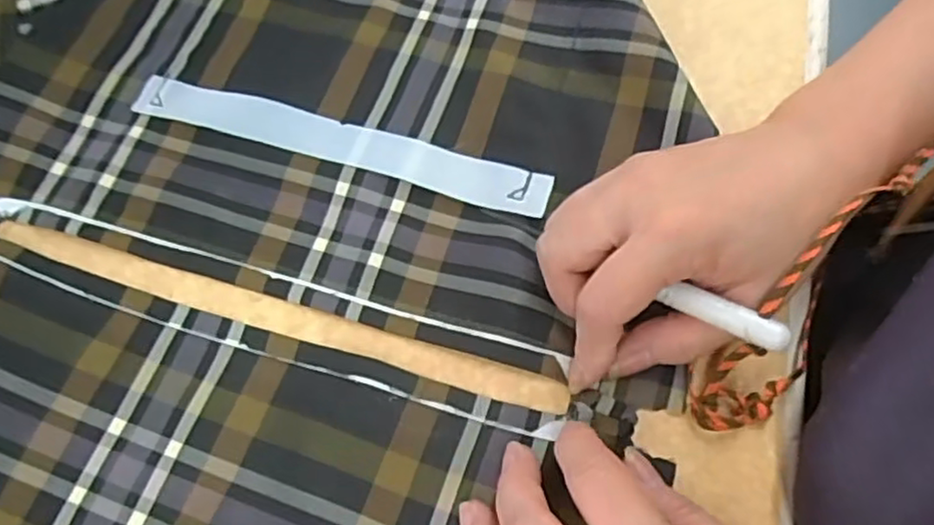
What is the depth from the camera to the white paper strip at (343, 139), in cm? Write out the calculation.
Edge pixels: (143, 88), (549, 201)
Actual size parallel to the image plane ~ 20.2 cm
Size in the image = sqrt((549 - 143)**2 + (201 - 88)**2) = 421 px
Focal length ~ 690 px
Depth = focal length * actual size / size in the image = 690 * 20.2 / 421 = 33.1 cm
